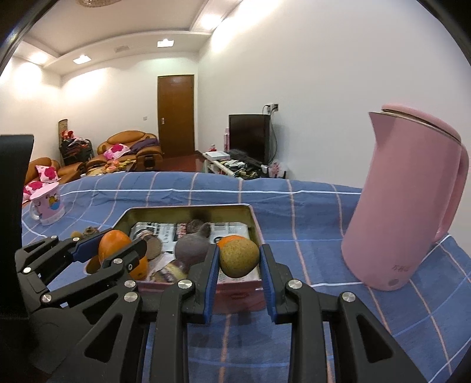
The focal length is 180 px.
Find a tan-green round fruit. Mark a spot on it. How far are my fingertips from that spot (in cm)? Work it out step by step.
Where the fingertips would meet: pixel (238, 252), depth ≈ 12.9 cm
Tan-green round fruit: pixel (239, 258), depth ≈ 10.4 cm
Ahead = object depth − fingertip depth = 10.4 − 12.9 = -2.5 cm
Right of the fingertips ≈ 0.0 cm
Down from the fingertips ≈ -0.3 cm
Straight-line distance = √(ahead² + right² + down²) = √((-2.5)² + 0.0² + (-0.3)²) = 2.5 cm
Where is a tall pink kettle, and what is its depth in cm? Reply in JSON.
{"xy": [385, 214], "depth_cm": 15.3}
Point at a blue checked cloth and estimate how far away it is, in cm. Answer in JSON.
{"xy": [303, 218], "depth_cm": 28.7}
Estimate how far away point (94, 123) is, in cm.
287.6
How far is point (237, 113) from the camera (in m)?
2.159
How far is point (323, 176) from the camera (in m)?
1.149
